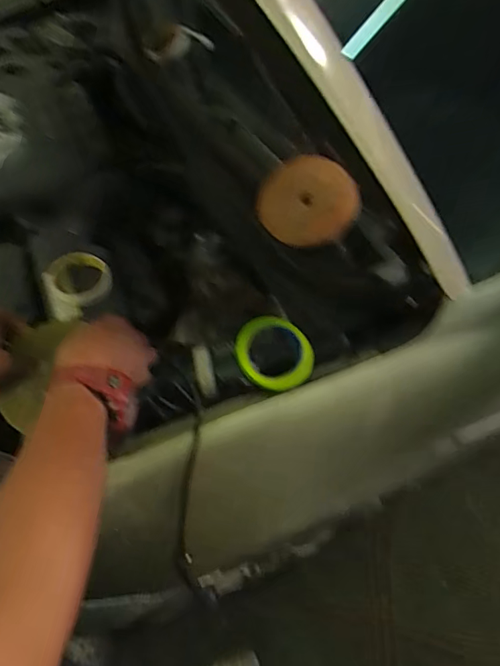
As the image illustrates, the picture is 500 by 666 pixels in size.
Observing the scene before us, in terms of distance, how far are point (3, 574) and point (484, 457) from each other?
1120mm

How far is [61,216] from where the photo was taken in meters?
0.889

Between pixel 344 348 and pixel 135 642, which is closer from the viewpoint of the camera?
pixel 344 348

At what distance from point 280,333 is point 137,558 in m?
0.372

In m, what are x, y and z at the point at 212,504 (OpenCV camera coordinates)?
(-0.051, 0.233, 0.637)

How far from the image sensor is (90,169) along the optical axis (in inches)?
38.87

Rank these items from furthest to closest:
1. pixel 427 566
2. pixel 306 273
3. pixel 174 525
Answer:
1. pixel 427 566
2. pixel 306 273
3. pixel 174 525

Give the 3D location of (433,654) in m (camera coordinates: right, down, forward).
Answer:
(0.453, 0.796, 1.163)

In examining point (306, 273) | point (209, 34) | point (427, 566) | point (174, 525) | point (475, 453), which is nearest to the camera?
point (174, 525)

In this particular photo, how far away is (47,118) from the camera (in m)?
1.032

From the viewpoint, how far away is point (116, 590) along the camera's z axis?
0.681 metres

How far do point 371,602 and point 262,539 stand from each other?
0.702 m

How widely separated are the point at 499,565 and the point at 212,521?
103.5 cm

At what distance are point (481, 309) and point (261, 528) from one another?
17.10 inches

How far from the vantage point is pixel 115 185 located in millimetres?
958

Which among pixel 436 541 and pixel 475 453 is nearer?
pixel 475 453

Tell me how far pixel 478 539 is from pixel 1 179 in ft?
4.859

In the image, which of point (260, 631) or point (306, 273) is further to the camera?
point (260, 631)

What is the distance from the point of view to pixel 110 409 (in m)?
0.420

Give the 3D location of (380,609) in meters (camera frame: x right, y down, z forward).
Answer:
(0.331, 0.702, 1.194)

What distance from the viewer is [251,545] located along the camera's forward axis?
0.686 m

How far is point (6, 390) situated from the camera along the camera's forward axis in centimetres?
53.2

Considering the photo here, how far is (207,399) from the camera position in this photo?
0.629 m
